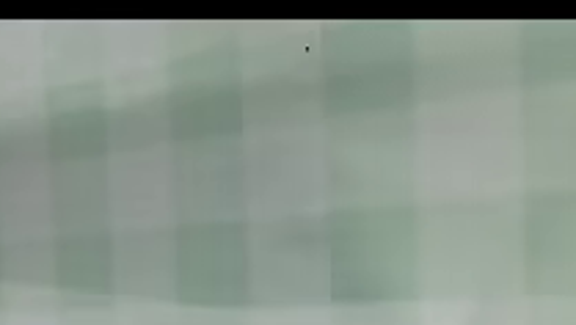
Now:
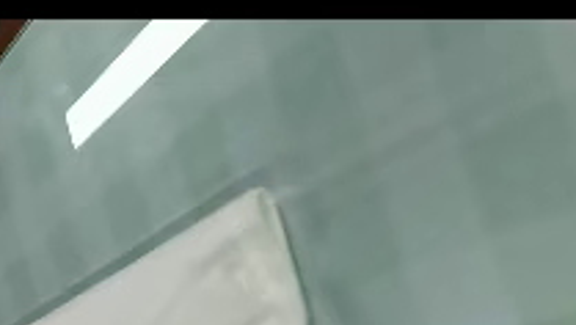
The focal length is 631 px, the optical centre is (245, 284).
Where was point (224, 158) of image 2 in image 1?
[405, 280]
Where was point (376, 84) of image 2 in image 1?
out of view
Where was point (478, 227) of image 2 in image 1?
out of view
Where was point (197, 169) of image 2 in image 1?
[354, 275]
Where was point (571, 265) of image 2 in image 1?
out of view
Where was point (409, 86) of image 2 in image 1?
out of view
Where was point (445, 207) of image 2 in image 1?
out of view
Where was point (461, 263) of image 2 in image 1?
out of view
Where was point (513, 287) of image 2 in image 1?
out of view
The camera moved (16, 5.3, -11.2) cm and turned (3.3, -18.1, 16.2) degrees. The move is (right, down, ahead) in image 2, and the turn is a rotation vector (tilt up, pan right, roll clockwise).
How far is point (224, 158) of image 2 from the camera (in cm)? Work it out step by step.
Match in image 1: (405, 280)
Lens distortion: small
With the camera's turn undone = (405, 280) rotated by (-3.3, 18.1, -16.2) degrees = (638, 236)
Parallax in x = 638 - 224 = 414 px
Pixels from centre = 638 - 245 = 393 px
Depth = (focal length * move right - pixels from centre * move ahead) / parallax = (631 * 16 - 393 * (-11.2)) / 414 = (10096 - (-4401.6)) / 414 = 14497.6 / 414 = 35.0 cm
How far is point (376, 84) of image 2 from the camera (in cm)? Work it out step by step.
Match in image 1: out of view, so can't triangulate
Depth by eye ≈ 28.6 cm
